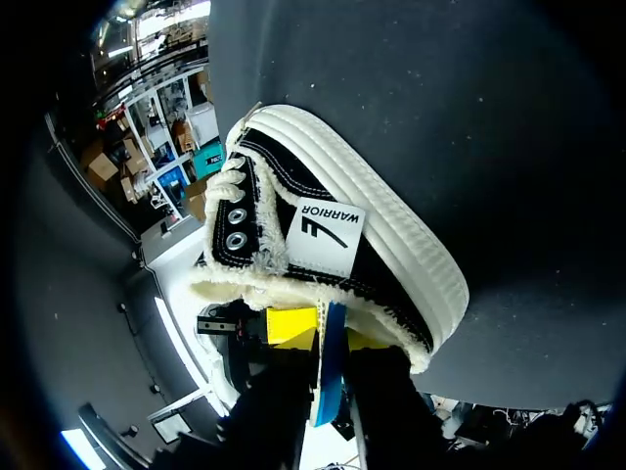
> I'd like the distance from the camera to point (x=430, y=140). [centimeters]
about 7.4cm
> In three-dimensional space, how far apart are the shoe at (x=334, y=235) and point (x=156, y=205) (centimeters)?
about 359.7cm
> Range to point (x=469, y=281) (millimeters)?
about 94mm
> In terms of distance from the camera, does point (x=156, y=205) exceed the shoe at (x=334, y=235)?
yes
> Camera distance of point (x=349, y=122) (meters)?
about 0.106m
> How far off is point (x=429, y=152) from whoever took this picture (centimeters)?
about 7.8cm
